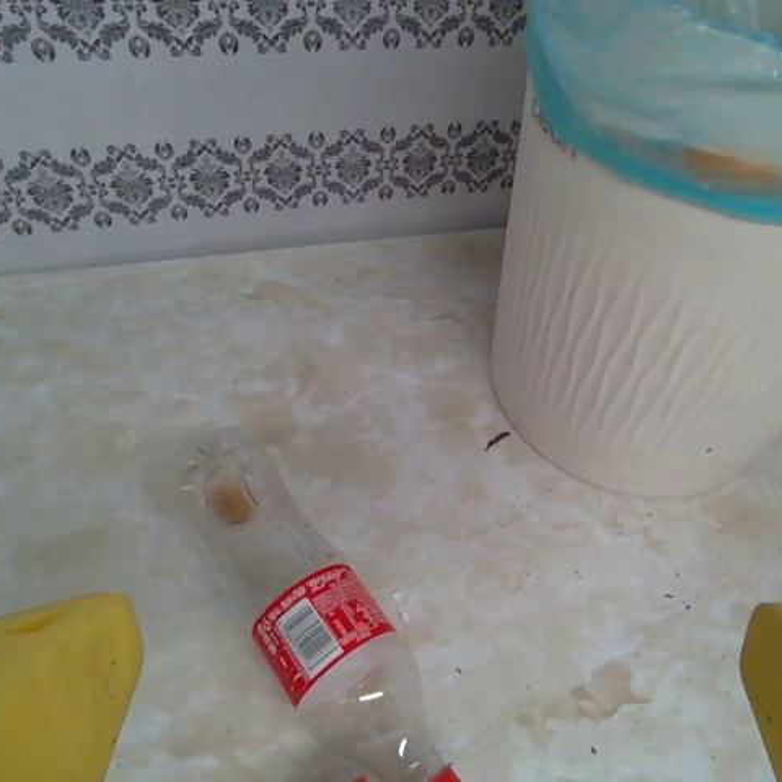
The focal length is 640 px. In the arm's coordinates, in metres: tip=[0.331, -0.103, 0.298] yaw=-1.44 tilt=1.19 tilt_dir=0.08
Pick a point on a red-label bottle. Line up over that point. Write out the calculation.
Red-label bottle: pixel (329, 644)
Spot straight below the gripper: below the image
Offset right in the image ≈ -0.027 m
Offset up in the image ≈ 0.079 m
Image right, in the arm's axes = (cos(yaw), sin(yaw)) = (cos(-1.44), sin(-1.44)) = (0.130, -0.991)
Image up, in the arm's axes = (-sin(yaw), cos(yaw)) = (0.991, 0.130)
Move = offset right × image right + offset up × image up = -0.027 × (0.130, -0.991) + 0.079 × (0.991, 0.130) = (0.075, 0.037) m
Target = tip + move = (0.331, -0.103) + (0.075, 0.037) = (0.406, -0.066) m
Distance to move = √(0.075² + 0.037²) = 0.084 m
Lined up before moving (within 0.02 m)? 0.084 ≥ 0.02, so no
